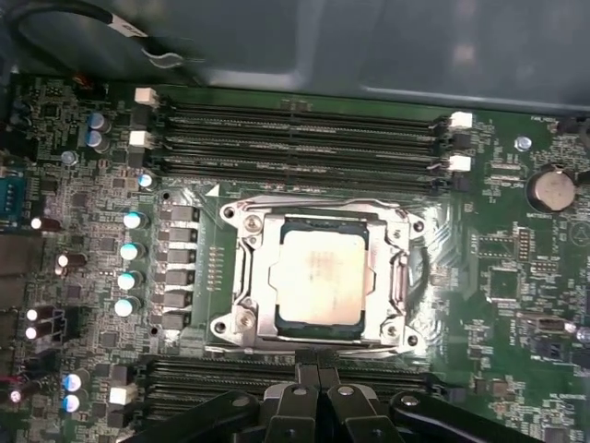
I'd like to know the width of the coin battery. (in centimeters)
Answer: 2.4 cm
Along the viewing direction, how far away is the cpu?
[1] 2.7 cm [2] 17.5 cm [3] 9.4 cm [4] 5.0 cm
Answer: [2] 17.5 cm
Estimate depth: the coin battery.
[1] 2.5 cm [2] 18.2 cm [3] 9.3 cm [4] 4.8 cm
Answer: [2] 18.2 cm
